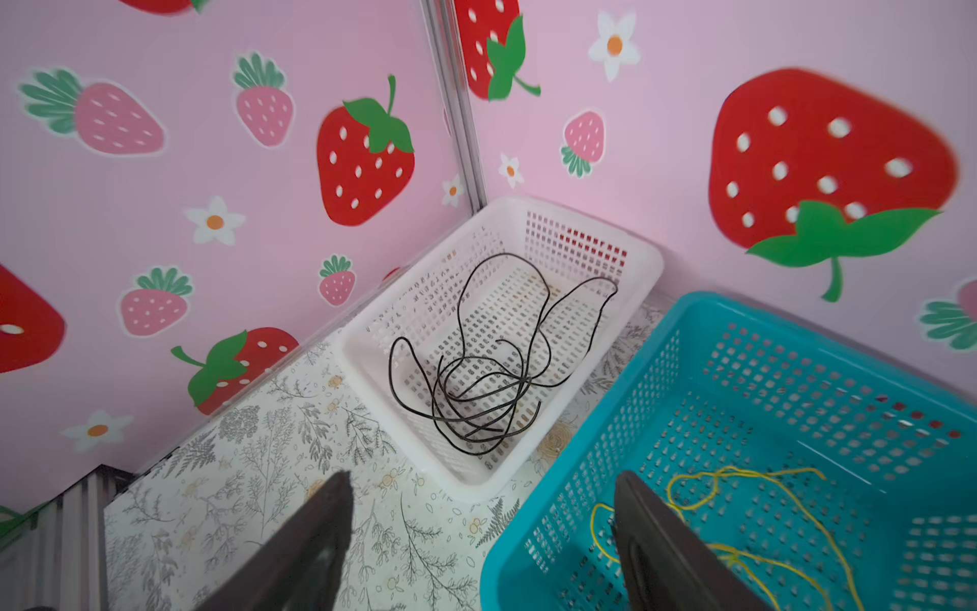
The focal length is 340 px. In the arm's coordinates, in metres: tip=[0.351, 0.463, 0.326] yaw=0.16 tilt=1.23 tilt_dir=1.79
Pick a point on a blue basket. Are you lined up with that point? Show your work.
Blue basket: pixel (738, 389)
Spot straight below the gripper: (528, 592)
Gap right in the image ≈ 0.246 m
Gap up in the image ≈ 0.161 m
Image right, in the arm's axes = (cos(yaw), sin(yaw)) = (cos(0.16), sin(0.16)) = (0.987, 0.159)
Image up, in the arm's axes = (-sin(yaw), cos(yaw)) = (-0.159, 0.987)
Move = gap right × image right + gap up × image up = 0.246 × (0.987, 0.159) + 0.161 × (-0.159, 0.987) = (0.217, 0.198) m
Goal = tip + move = (0.351, 0.463) + (0.217, 0.198) = (0.568, 0.661) m
Distance to move = √(0.217² + 0.198²) = 0.294 m
Lined up (within 0.02 m)? 0.294 ≥ 0.02, so no
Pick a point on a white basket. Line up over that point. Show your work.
White basket: pixel (578, 249)
Spot straight below the gripper: (528, 592)
Gap right in the image ≈ 0.108 m
Gap up in the image ≈ 0.354 m
Image right, in the arm's axes = (cos(yaw), sin(yaw)) = (cos(0.16), sin(0.16)) = (0.987, 0.159)
Image up, in the arm's axes = (-sin(yaw), cos(yaw)) = (-0.159, 0.987)
Move = gap right × image right + gap up × image up = 0.108 × (0.987, 0.159) + 0.354 × (-0.159, 0.987) = (0.050, 0.367) m
Goal = tip + move = (0.351, 0.463) + (0.050, 0.367) = (0.401, 0.830) m
Distance to move = √(0.050² + 0.367²) = 0.370 m
Lined up already (within 0.02 m)? 0.370 ≥ 0.02, so no
